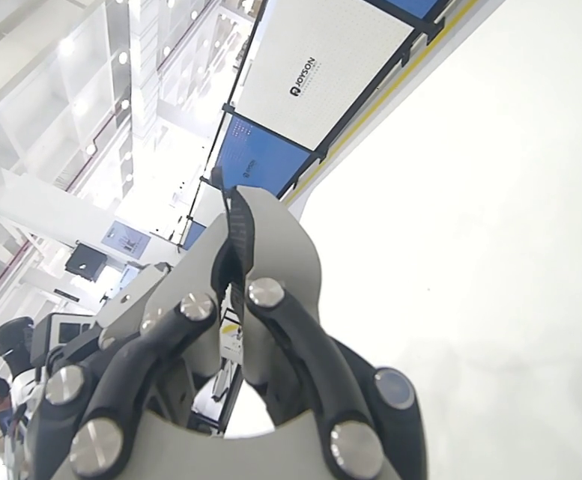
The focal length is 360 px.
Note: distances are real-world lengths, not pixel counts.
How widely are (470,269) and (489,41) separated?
0.250 meters

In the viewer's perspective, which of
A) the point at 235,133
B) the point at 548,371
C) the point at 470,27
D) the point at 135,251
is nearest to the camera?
the point at 548,371

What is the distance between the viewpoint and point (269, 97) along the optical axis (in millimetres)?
2943

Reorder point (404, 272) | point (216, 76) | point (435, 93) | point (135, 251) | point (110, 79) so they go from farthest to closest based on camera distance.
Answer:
point (216, 76), point (110, 79), point (135, 251), point (435, 93), point (404, 272)

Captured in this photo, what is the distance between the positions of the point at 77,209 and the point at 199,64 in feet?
16.882

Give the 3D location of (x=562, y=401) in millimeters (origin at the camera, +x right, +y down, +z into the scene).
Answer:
(117, 70, 175)

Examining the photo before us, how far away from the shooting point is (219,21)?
8.201m

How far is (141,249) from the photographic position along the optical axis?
17.201 feet

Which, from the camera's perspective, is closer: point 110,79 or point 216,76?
point 110,79

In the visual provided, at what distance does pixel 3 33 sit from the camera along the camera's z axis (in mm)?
4971

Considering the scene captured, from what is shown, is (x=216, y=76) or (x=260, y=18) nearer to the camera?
(x=260, y=18)

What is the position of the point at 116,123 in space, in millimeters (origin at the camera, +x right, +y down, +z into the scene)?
(-4201, -2832, 7455)

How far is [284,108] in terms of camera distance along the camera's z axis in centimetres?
300.7

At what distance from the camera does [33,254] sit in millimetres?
6628

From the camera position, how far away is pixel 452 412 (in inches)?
8.62

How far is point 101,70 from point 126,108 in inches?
39.49

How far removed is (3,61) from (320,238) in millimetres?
7191

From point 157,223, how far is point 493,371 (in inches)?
314.32

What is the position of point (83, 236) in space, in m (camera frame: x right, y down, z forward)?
(-3.294, -0.066, 4.928)

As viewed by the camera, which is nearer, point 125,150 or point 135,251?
point 135,251

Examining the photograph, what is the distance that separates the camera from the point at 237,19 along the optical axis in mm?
8251

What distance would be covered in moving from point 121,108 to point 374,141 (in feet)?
28.722

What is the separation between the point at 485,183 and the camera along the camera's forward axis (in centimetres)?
27.6
